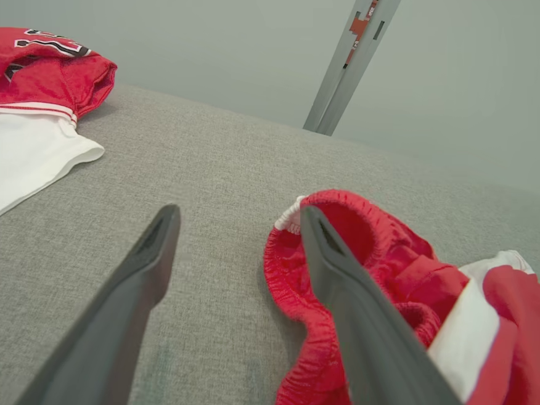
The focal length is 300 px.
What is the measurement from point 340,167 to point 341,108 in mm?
411

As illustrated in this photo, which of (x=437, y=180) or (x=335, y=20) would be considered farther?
(x=335, y=20)

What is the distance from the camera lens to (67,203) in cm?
19.1

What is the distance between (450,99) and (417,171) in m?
0.410

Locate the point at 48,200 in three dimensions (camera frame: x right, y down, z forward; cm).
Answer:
(-15.2, -0.2, 18.8)

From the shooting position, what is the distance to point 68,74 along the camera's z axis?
256 mm

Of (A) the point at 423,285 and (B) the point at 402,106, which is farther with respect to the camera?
(B) the point at 402,106

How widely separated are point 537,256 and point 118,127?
0.445m

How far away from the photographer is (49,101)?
23.3 centimetres

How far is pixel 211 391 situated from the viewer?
0.472ft

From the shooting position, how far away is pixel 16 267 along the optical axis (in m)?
0.150

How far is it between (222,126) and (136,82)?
0.402 m

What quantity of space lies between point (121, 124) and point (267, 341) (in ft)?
0.799

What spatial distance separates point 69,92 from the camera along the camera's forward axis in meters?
0.248

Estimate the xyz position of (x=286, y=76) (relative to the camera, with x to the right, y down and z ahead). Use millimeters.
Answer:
(36, -273, 649)

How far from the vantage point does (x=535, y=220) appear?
409 millimetres

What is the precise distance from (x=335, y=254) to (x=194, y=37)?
624 mm

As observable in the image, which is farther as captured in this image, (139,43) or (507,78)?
(507,78)

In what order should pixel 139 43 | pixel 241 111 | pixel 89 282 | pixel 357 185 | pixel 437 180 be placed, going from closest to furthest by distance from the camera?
pixel 89 282 < pixel 357 185 < pixel 437 180 < pixel 139 43 < pixel 241 111

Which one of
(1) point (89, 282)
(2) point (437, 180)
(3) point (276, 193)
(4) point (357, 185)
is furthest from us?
(2) point (437, 180)

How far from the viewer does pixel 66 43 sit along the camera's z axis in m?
0.253

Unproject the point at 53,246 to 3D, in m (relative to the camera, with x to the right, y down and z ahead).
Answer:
(-0.131, 0.027, 0.166)

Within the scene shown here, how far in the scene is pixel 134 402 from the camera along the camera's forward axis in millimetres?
129
